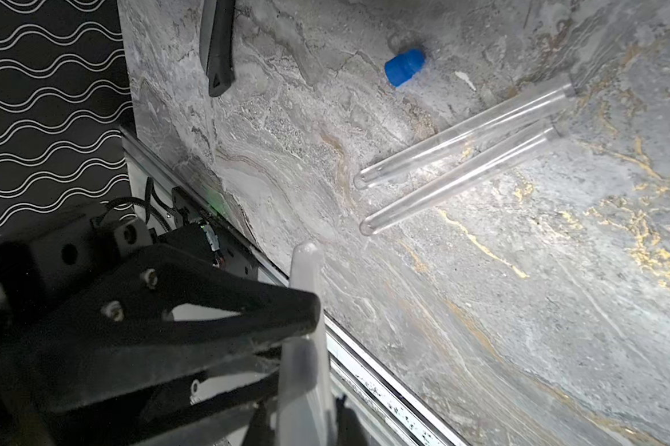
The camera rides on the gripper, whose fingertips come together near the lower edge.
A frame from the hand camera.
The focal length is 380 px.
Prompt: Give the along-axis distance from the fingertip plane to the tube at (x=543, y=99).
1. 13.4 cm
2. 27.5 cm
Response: 1

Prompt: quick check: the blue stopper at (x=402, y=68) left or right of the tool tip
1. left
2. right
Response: 2

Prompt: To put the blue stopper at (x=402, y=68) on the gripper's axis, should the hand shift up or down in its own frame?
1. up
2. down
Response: 1

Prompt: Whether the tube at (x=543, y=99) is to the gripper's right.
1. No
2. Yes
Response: 2

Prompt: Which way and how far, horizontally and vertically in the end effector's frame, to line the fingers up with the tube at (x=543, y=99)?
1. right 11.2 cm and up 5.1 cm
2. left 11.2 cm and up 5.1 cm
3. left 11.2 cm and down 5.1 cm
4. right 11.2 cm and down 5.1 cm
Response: 1

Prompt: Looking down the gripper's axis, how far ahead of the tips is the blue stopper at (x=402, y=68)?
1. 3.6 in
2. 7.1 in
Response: 2

